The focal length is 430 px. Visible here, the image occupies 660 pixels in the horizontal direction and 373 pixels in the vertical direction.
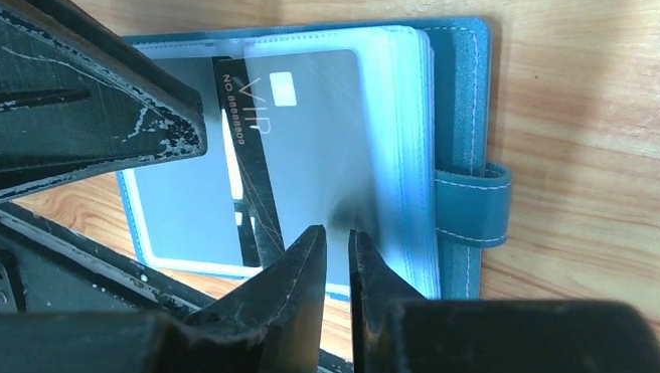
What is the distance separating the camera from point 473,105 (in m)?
0.117

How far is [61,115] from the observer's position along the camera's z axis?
12.1 cm

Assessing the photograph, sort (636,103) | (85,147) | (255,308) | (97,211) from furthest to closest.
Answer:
(97,211)
(85,147)
(636,103)
(255,308)

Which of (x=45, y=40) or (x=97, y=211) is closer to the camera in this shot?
(x=45, y=40)

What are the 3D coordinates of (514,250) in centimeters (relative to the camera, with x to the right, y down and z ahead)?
(5.9, 2.0, 13.4)

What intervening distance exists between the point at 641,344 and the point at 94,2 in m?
0.225

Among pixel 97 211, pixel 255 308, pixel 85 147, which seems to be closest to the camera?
pixel 255 308

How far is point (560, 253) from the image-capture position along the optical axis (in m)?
0.127

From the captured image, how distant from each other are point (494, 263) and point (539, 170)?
3.5 centimetres

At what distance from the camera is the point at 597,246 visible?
12.1 cm

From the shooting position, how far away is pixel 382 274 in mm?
98

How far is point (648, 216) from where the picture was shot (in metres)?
0.112

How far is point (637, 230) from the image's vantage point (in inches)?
4.49

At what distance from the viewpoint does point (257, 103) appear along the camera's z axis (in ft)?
0.485

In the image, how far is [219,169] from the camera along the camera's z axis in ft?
0.558

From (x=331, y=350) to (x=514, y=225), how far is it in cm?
10.2

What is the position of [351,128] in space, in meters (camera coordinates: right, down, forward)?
(0.007, -0.018, 0.132)

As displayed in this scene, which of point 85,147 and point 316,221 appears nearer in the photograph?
point 85,147

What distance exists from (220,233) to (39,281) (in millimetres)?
213

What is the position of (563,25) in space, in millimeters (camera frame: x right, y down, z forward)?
(61, -42, 107)

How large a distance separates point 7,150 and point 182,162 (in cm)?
6.4

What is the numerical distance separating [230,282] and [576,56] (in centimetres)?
17.2
